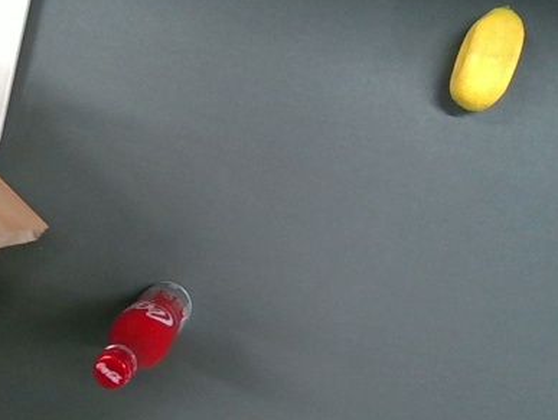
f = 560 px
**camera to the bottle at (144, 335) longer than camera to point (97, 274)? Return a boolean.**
false

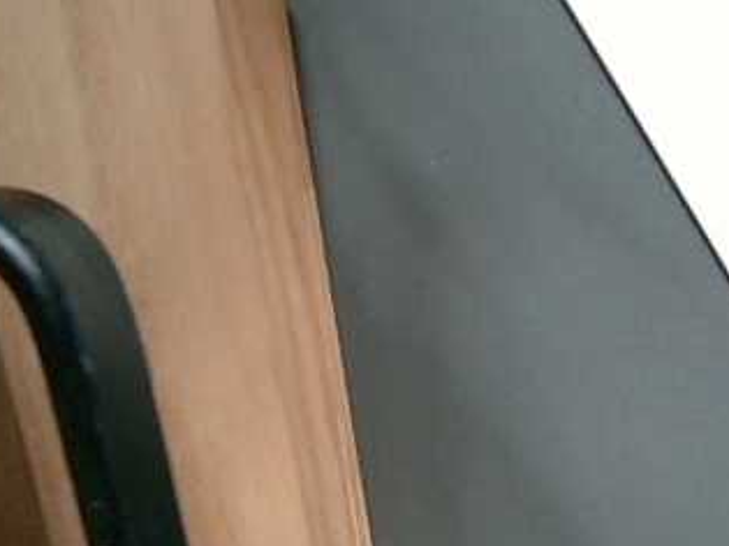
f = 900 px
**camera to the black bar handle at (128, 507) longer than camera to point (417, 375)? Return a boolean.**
false

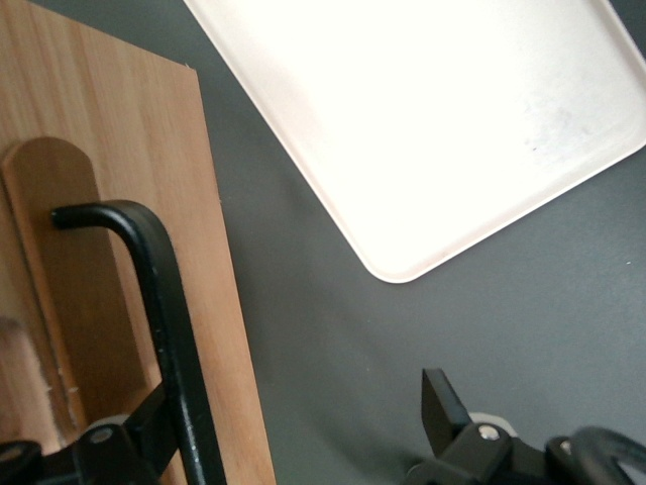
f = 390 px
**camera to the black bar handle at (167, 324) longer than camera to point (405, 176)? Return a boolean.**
false

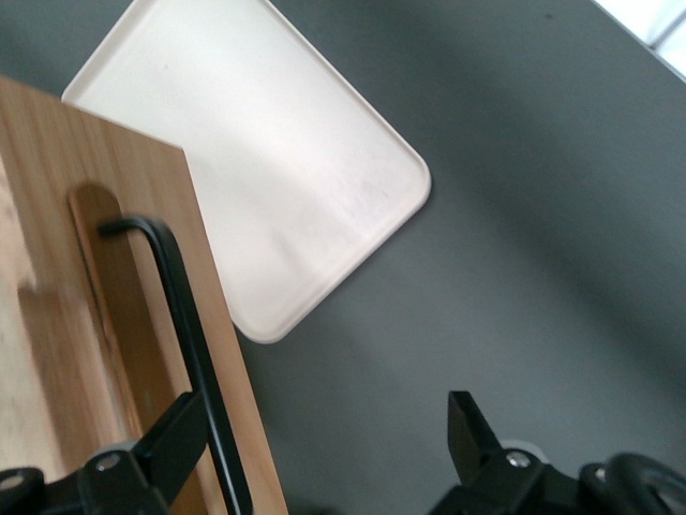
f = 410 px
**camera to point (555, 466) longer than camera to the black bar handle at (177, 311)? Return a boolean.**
true

